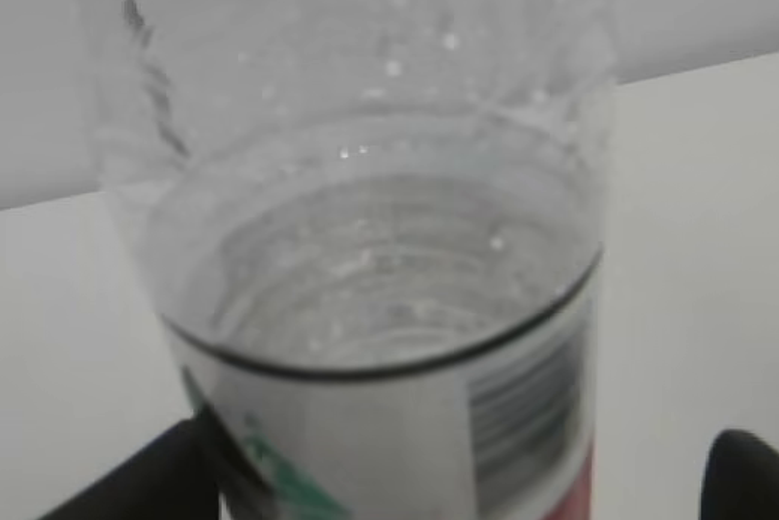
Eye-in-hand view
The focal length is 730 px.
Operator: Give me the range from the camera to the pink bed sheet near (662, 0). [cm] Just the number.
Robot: Not in the image.
